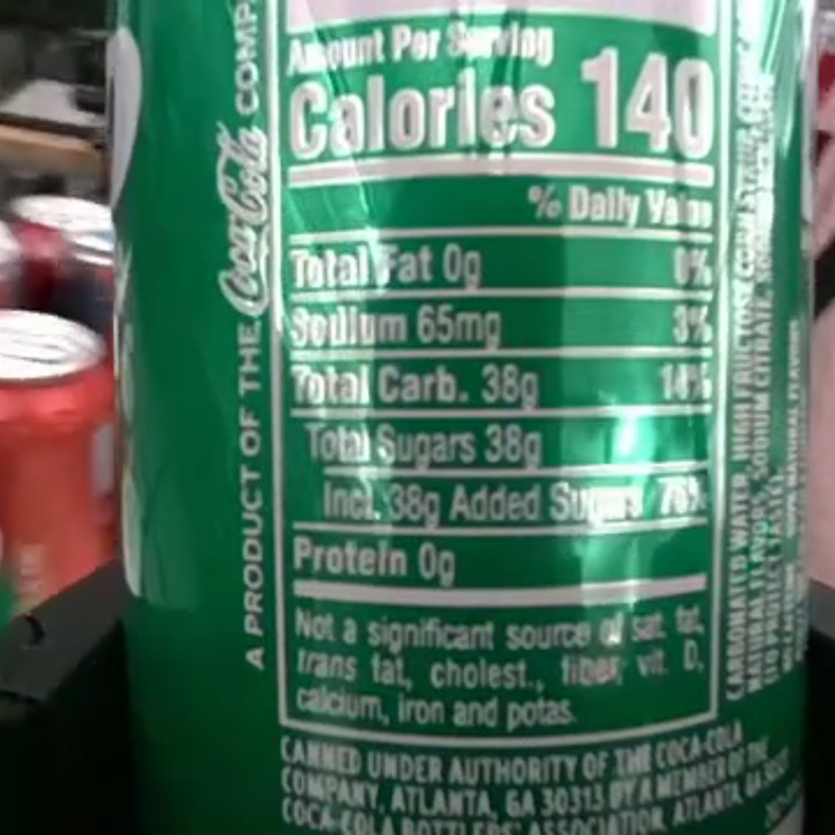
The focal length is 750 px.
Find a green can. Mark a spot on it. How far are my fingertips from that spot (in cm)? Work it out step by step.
Where the fingertips would meet: at (432, 557), depth: about 11.0 cm
Green can: at (460, 207), depth: about 5.7 cm
Forward = object depth - fingertip depth = 5.7 - 11.0 = -5.3 cm
Right of the fingertips: about -0.3 cm
Down from the fingertips: about -3.5 cm
Straight-line distance = sqrt(forward^2 + right^2 + down^2) = sqrt((-5.3)^2 + (-0.3)^2 + (-3.5)^2) = 6.4 cm
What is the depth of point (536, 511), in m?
0.057
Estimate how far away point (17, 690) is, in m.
0.061
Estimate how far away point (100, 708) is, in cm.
7.0
